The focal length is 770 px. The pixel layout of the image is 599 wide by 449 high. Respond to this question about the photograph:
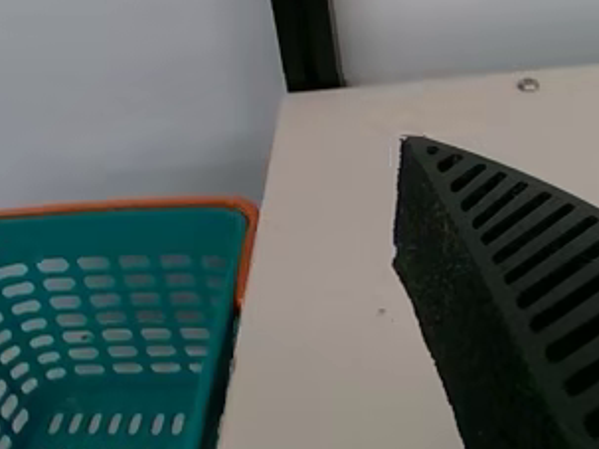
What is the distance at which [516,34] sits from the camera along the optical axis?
564mm

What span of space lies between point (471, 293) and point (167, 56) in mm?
536

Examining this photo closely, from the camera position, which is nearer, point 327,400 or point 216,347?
point 327,400

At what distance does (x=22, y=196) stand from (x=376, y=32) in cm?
37.0

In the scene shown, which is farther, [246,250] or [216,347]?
[246,250]

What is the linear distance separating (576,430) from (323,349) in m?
0.300

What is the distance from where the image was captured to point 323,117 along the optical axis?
52.8cm

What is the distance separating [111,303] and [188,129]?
0.520 ft

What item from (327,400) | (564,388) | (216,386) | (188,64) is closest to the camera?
(564,388)

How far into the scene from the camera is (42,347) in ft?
2.101

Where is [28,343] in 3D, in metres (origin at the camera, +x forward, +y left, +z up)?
(0.633, 0.225, -0.098)

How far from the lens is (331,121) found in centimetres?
52.2

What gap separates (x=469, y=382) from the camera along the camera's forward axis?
0.349ft

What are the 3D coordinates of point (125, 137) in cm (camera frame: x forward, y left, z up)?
(66.0, 15.2, 7.6)

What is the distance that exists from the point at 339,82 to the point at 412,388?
277 millimetres

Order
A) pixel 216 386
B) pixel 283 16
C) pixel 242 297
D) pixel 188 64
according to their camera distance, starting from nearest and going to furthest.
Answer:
1. pixel 216 386
2. pixel 242 297
3. pixel 283 16
4. pixel 188 64

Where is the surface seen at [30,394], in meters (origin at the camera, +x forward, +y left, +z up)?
(0.649, 0.228, -0.144)

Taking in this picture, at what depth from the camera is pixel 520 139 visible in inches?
18.77

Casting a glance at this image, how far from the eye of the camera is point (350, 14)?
563mm

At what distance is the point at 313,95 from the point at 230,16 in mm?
94

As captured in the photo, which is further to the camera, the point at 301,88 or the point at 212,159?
the point at 212,159

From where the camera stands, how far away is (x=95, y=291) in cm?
61.0

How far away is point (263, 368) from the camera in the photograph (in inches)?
14.68
